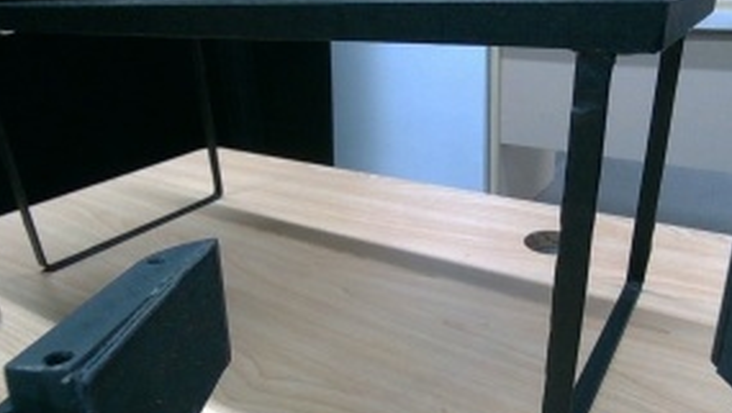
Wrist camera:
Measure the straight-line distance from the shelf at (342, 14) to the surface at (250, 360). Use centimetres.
about 23.5cm
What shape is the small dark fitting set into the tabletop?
It is round.
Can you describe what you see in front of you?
I see a black raised stand with thin legs on a light wood-grain tabletop, with parts of my dark gripper at the edges and pale panels in the background.
